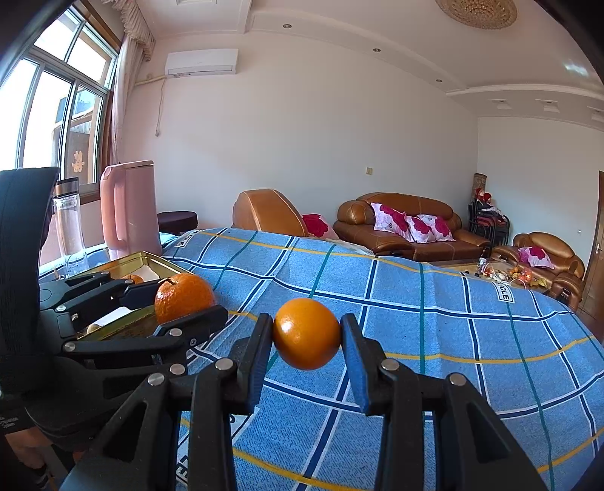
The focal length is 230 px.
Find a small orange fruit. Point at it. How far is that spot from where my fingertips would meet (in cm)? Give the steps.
Where the fingertips would meet: pixel (306, 323), depth ≈ 12.9 cm
Small orange fruit: pixel (307, 340), depth ≈ 10.2 cm
Ahead = object depth - fingertip depth = 10.2 - 12.9 = -2.7 cm
Right of the fingertips ≈ 0.0 cm
Down from the fingertips ≈ 0.0 cm
Straight-line distance = √(ahead² + right² + down²) = √((-2.7)² + 0.0² + 0.0²) = 2.7 cm
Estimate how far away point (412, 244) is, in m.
2.116
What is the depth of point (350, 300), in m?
0.310
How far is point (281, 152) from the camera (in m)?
2.348
